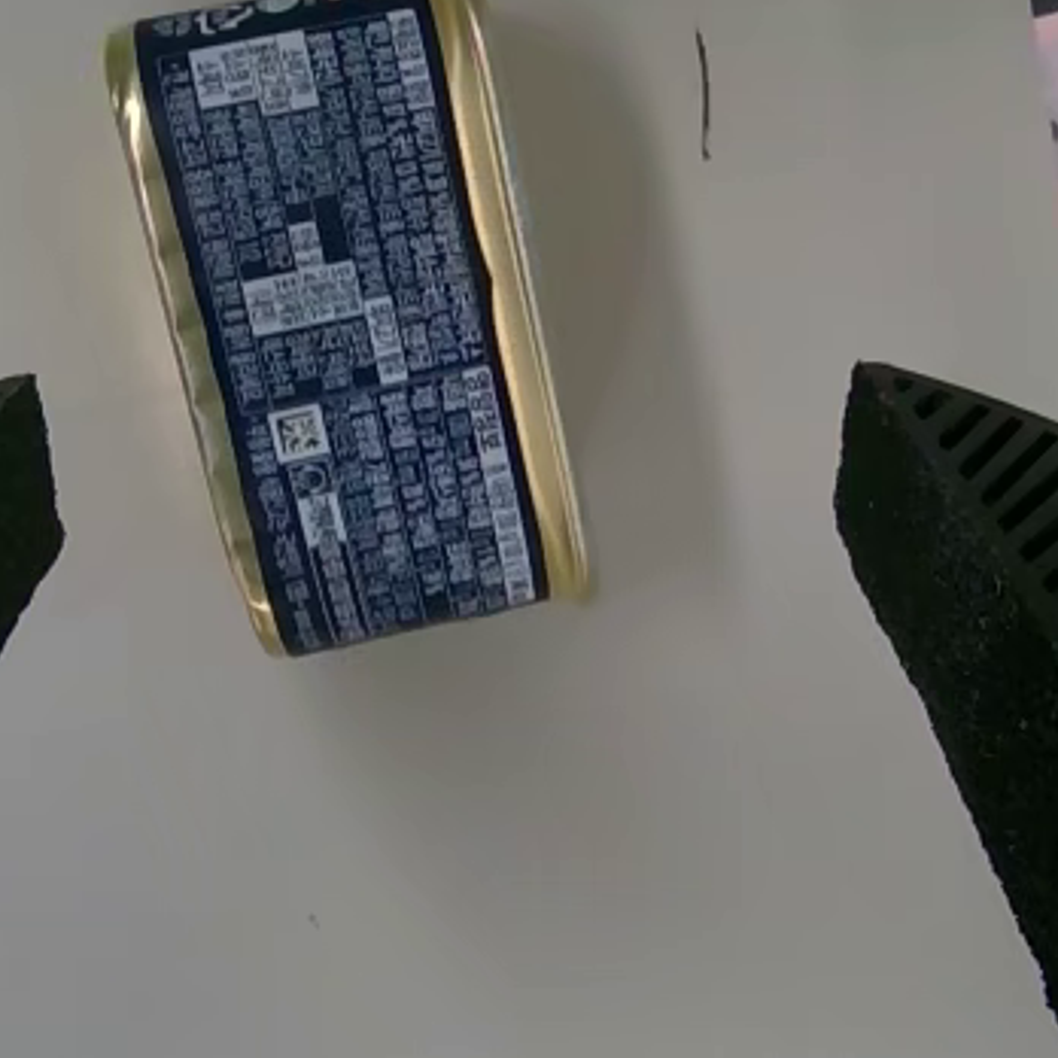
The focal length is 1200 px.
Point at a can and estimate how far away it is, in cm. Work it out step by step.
Location: (317, 147)
Edge pixels: (175, 340), (529, 264)
Apparent span = sqrt((529 - 175)**2 + (340 - 264)**2) = 362 px
Real span ~ 4.9 cm
Distance = focal length * real span / apparent span = 1200 * 4.9 / 362 = 16.2 cm
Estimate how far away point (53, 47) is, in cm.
19.9
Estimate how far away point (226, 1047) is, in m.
0.230
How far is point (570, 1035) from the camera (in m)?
0.244
